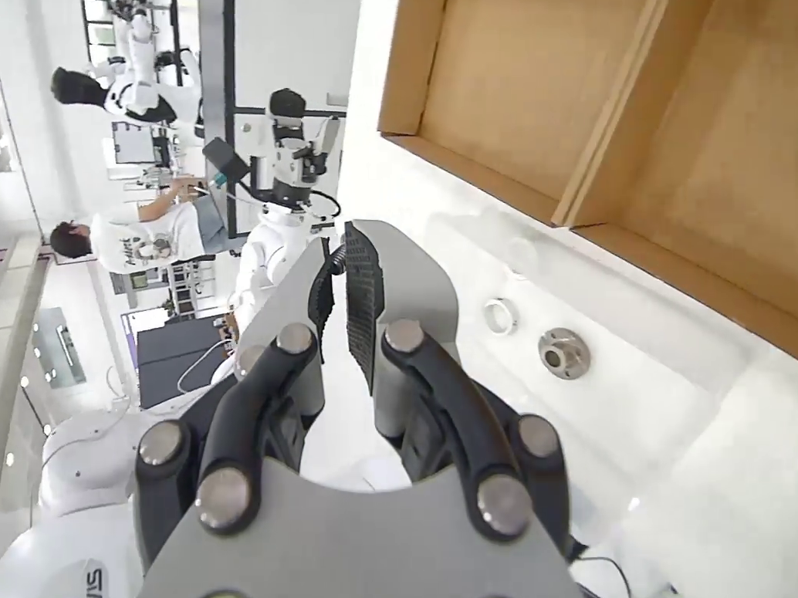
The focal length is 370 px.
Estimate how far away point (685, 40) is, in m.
0.257
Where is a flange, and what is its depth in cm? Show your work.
Position in the image: (562, 353)
Edge pixels: (548, 369), (581, 337)
Size in pixels = sqrt((581 - 548)^2 + (369 - 337)^2) = 46 px
Actual size ≈ 5.0 cm
Distance from the camera = focal length * actual size / size in pixels = 370 * 5.0 / 46 = 40.2 cm
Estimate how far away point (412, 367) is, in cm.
8.0
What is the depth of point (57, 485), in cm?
42.5
